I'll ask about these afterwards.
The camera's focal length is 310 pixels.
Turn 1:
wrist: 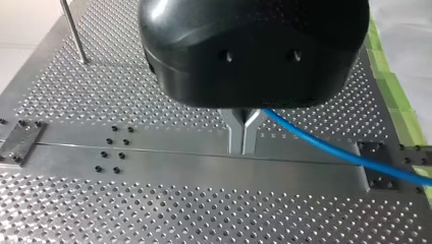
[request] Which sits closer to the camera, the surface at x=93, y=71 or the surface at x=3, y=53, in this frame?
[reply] The surface at x=93, y=71.
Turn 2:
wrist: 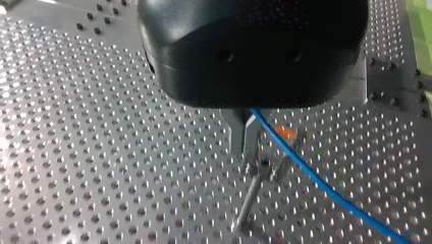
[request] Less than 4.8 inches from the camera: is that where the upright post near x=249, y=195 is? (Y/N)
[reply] N.
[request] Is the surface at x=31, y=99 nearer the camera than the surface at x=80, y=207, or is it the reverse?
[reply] The surface at x=80, y=207.
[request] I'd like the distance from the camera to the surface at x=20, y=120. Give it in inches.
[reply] Approx. 14.6 inches.
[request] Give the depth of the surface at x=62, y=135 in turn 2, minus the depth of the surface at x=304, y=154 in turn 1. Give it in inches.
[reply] -7.4 inches.
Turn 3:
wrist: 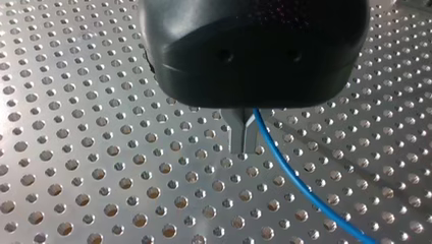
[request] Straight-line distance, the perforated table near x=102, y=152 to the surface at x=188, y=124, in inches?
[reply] Approx. 2.7 inches.
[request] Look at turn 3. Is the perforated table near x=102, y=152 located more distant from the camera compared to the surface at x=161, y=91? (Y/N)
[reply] N.
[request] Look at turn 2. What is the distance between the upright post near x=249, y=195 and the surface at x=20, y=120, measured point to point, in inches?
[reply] Approx. 11.5 inches.
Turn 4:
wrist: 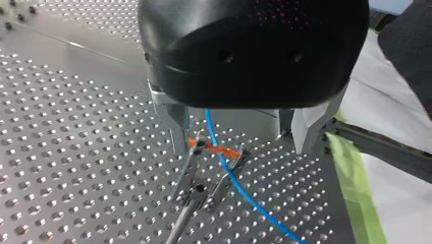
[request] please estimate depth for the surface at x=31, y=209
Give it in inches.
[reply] Approx. 10.8 inches.
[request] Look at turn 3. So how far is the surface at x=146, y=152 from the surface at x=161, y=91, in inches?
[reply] Approx. 2.3 inches.
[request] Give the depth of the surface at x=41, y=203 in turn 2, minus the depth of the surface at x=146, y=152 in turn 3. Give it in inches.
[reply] 3.4 inches.
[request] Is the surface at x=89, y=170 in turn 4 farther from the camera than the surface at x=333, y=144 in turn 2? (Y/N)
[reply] N.
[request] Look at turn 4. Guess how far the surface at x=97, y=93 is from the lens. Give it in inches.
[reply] Approx. 15.9 inches.
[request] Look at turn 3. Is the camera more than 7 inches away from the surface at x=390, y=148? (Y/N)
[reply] Y.
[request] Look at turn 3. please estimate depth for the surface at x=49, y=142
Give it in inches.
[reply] Approx. 8.8 inches.
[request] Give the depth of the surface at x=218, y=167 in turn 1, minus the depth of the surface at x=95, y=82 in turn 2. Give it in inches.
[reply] 4.3 inches.
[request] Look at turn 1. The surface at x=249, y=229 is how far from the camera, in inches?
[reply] Approx. 18.1 inches.
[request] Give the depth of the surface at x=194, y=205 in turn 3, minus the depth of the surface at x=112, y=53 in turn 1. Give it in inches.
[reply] -20.5 inches.
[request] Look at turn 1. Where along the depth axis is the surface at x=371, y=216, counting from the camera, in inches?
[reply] Approx. 18.8 inches.
